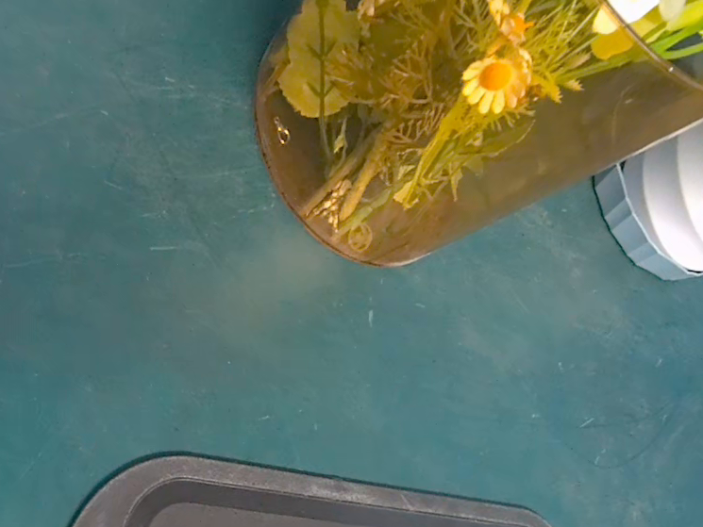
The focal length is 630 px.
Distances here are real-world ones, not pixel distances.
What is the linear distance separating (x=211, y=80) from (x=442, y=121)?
12.4 cm

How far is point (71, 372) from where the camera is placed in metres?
0.252

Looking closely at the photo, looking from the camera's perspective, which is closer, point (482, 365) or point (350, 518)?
point (350, 518)

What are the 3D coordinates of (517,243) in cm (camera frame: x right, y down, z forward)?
(9.7, -0.6, 45.4)

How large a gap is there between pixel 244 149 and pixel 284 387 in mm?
119

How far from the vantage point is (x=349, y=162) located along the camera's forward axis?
328 mm

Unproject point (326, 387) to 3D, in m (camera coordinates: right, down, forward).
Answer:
(-0.014, 0.061, 0.333)

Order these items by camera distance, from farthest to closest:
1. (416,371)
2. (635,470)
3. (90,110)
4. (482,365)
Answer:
1. (635,470)
2. (482,365)
3. (416,371)
4. (90,110)

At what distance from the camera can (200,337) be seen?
0.973 feet

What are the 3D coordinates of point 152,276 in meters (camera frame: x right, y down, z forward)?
(-0.093, 0.005, 0.291)

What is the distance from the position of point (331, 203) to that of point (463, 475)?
16.0 cm

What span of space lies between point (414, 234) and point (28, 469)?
219 mm

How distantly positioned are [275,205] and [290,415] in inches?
4.09

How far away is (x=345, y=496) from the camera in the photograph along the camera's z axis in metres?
0.319

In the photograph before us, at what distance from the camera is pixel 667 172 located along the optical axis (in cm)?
49.0

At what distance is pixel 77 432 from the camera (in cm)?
24.5

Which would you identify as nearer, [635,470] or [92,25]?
[92,25]

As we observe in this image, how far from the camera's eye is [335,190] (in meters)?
0.339

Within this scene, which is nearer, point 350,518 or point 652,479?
point 350,518

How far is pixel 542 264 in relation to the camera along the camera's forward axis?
0.463 metres

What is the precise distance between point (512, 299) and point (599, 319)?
0.259ft

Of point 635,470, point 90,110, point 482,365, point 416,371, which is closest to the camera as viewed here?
point 90,110

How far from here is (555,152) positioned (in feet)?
0.969
